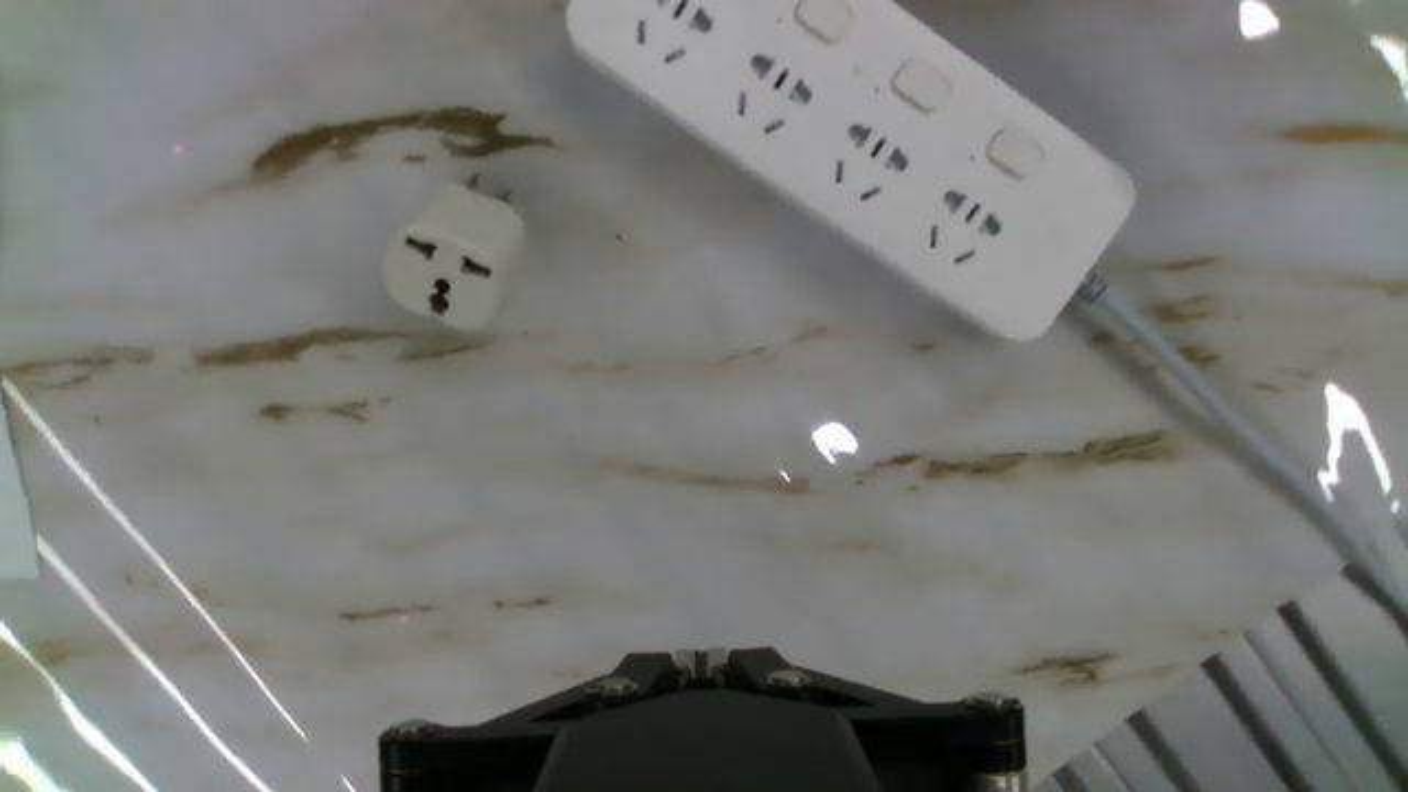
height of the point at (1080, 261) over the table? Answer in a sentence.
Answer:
It's 0.029 m up.
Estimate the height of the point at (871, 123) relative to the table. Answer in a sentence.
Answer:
Its height is 0.029 m.
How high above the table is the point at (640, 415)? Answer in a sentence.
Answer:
Its height is 0.000 m.
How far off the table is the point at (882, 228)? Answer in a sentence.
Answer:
Its height is 0.028 m.
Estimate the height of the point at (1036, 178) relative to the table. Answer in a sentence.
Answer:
It's 0.029 m up.
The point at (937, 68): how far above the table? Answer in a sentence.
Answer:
Its height is 0.029 m.
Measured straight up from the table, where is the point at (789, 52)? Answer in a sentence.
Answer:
It's 0.028 m up.
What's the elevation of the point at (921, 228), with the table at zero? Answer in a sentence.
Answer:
Its height is 0.029 m.
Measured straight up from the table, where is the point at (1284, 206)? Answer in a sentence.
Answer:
Its height is 0.000 m.
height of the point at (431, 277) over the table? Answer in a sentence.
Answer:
It's 0.034 m up.
